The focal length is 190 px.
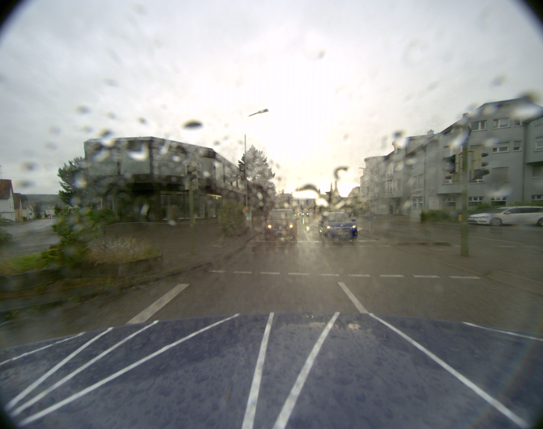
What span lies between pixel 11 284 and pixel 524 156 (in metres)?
37.9

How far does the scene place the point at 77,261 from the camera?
4168 millimetres

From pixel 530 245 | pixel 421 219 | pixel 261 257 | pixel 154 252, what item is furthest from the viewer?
pixel 421 219

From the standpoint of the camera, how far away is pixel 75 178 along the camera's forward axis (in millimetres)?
23245

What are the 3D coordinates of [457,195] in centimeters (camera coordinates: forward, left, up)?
(2324, -2252, 227)

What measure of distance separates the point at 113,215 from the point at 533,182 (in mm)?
43242

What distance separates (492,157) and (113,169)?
39.3 meters

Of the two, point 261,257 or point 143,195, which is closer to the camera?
point 261,257

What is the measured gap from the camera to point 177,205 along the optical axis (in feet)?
118

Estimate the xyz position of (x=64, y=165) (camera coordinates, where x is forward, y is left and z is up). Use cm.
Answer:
(2232, 2374, 555)

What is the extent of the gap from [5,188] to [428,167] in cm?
9197

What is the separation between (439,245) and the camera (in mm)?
7539

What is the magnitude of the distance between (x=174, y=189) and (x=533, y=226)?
28871mm

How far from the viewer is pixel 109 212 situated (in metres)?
17.3

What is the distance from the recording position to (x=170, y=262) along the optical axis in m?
6.20

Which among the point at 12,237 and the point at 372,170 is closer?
the point at 12,237

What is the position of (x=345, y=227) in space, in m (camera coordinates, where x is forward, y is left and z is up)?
(9.39, -3.63, -0.63)

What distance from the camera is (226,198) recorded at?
25.6 m

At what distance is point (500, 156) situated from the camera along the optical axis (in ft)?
71.7

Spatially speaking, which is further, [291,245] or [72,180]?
[72,180]

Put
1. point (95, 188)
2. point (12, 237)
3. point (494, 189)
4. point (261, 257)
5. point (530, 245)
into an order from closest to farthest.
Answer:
point (261, 257) < point (530, 245) < point (12, 237) < point (95, 188) < point (494, 189)

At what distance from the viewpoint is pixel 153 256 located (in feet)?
17.4

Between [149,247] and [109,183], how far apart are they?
14.4 m
